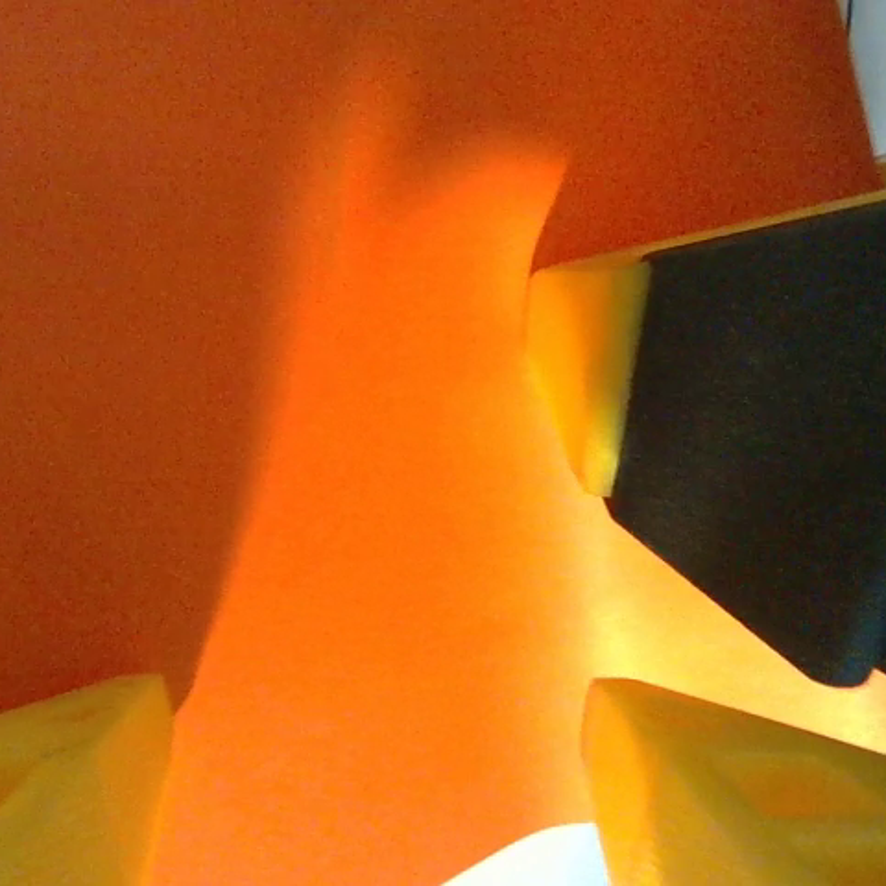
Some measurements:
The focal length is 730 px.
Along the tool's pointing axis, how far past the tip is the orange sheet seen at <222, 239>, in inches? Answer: About 1.2 in.
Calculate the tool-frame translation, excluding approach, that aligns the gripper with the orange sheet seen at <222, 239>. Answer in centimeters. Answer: Left: 2.0 cm and up: 5.4 cm.
